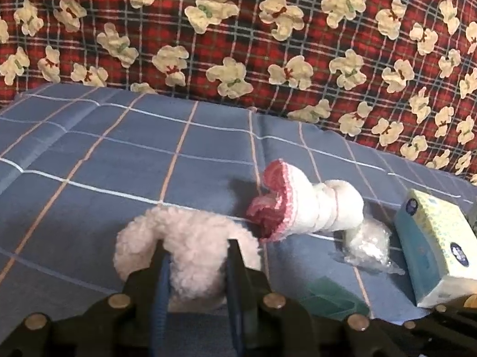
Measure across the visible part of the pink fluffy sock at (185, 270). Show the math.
Actual span ~ 4.5 cm
Edges: (178, 312), (196, 209)
Apparent span = sqrt((196 - 178)**2 + (312 - 209)**2) = 105 px
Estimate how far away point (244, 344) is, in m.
0.07
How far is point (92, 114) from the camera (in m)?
0.35
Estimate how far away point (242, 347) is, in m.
0.07
